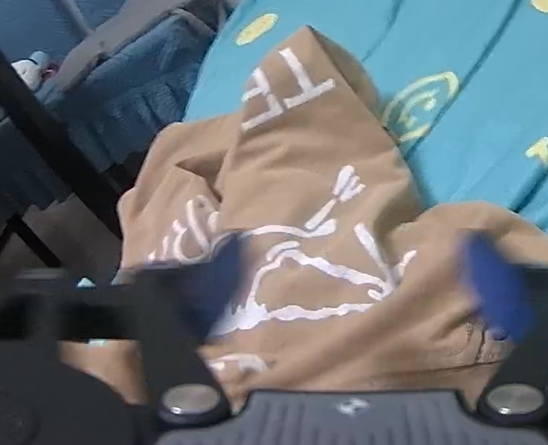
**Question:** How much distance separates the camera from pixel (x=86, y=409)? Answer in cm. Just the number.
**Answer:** 6.0

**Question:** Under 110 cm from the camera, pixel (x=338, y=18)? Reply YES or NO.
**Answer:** YES

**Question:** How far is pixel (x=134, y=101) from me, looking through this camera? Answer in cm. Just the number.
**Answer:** 113.0

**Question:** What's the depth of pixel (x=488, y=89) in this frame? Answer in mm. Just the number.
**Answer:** 384

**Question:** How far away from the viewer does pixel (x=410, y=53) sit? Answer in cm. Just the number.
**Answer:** 48.2

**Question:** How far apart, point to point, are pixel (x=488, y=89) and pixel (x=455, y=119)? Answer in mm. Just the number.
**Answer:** 37

